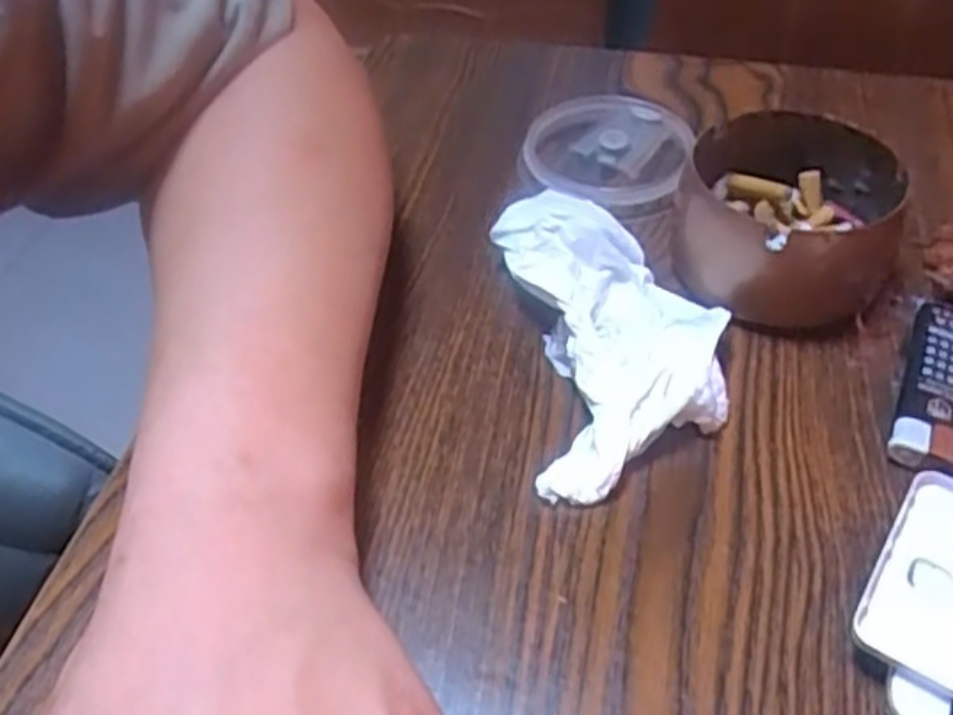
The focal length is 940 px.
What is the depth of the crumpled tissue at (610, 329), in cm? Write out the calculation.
Endpoints: (589, 200), (589, 505)
Real span ~ 11.6 cm
Span in pixels = 505 - 200 = 305 px
Distance = focal length * real span / span in pixels = 940 * 11.6 / 305 = 35.8 cm
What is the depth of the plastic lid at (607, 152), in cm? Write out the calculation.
Endpoints: (521, 149), (692, 149)
Real span ~ 8.1 cm
Span in pixels = 692 - 521 = 171 px
Distance = focal length * real span / span in pixels = 940 * 8.1 / 171 = 44.5 cm
